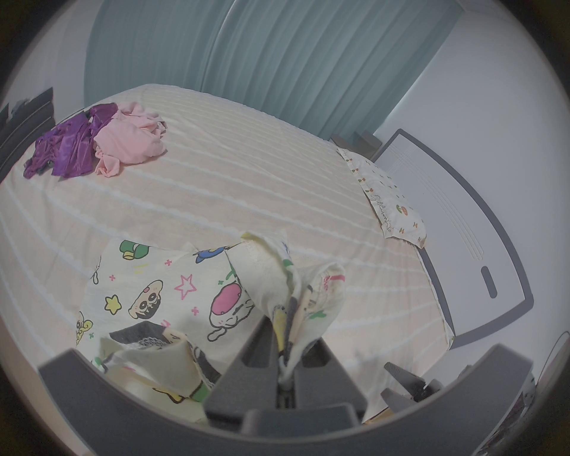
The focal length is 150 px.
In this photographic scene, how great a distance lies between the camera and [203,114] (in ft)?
1.809

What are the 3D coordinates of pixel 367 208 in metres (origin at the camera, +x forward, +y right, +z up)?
(0.627, 0.368, 0.087)

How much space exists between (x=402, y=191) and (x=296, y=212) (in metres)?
0.946

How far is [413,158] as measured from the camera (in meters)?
0.842

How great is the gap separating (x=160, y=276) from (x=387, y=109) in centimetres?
190.8

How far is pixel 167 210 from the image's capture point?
0.243 meters

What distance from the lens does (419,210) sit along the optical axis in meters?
0.758

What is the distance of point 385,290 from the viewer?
14.55 inches

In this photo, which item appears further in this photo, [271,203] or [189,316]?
[271,203]

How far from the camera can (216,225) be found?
27.3cm

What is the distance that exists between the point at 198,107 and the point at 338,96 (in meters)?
1.160

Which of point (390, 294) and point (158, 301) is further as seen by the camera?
point (390, 294)

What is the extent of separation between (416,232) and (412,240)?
0.149ft

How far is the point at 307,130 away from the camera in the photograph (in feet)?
4.342

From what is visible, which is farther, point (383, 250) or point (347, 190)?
point (347, 190)

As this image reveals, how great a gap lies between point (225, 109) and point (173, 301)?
37.55 inches

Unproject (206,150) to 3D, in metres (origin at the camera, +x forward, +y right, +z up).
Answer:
(0.397, -0.228, 0.230)

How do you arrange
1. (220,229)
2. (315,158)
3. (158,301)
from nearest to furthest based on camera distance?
(158,301) < (220,229) < (315,158)

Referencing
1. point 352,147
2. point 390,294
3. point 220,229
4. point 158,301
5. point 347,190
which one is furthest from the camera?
point 352,147

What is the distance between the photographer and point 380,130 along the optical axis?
1211 millimetres

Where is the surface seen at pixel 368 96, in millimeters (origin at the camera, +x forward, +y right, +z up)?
(1036, 785, 1215)

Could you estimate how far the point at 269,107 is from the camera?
1.134 meters

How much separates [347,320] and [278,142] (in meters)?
0.704
